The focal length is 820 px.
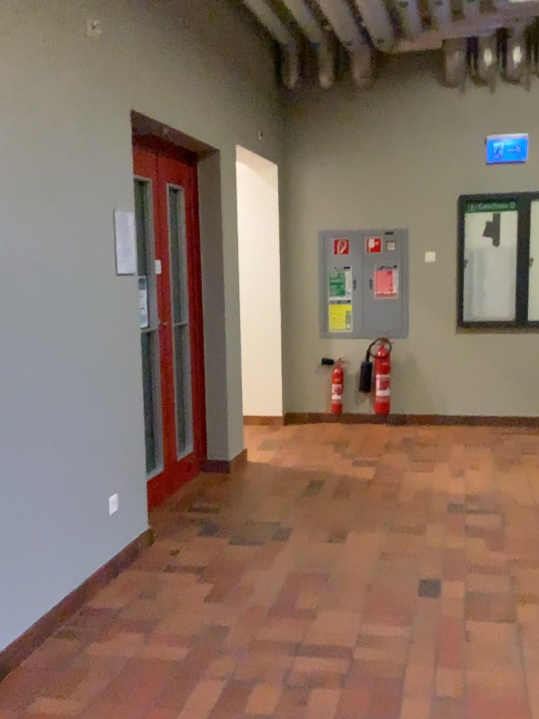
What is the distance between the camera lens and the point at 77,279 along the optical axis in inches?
138

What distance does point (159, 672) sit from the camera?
2.91 metres

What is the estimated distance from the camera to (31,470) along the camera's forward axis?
123 inches

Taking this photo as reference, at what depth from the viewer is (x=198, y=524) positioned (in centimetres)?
464

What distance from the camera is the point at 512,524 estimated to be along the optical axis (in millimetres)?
4432

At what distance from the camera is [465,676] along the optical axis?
111 inches

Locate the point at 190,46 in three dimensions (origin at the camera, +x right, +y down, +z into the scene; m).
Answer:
(-0.46, -1.83, 4.84)

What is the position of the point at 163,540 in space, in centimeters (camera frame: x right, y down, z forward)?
(-56, 96, 436)

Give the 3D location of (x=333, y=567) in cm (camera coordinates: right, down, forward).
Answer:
(31, 99, 390)

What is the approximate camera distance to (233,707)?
2.67 m

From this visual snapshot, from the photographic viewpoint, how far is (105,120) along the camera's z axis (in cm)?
375

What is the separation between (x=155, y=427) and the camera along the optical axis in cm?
461
